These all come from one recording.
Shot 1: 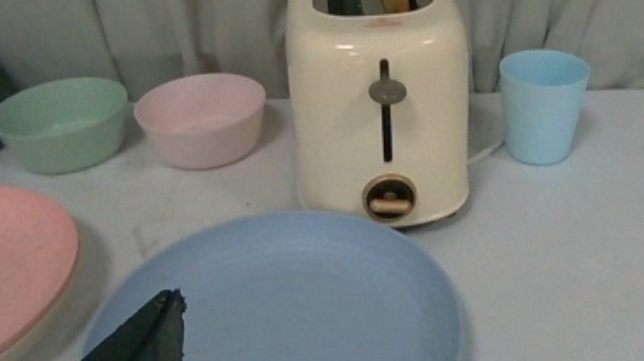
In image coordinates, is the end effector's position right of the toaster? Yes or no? yes
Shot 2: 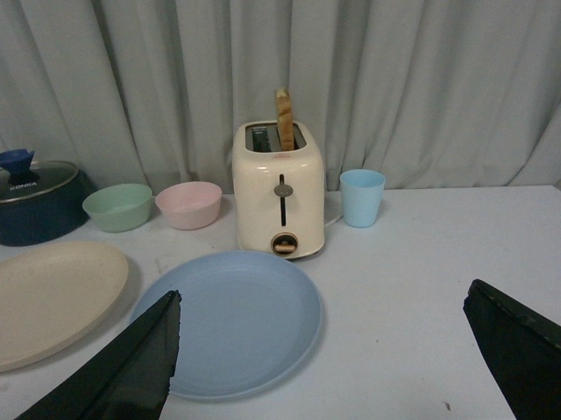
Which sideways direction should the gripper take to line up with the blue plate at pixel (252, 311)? left
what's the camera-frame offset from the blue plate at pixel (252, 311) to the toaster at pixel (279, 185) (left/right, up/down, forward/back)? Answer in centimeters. right by 3 centimetres, up by 16 centimetres and forward by 1 centimetre
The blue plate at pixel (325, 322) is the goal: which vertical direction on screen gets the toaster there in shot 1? down
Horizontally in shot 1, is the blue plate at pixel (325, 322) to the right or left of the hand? left
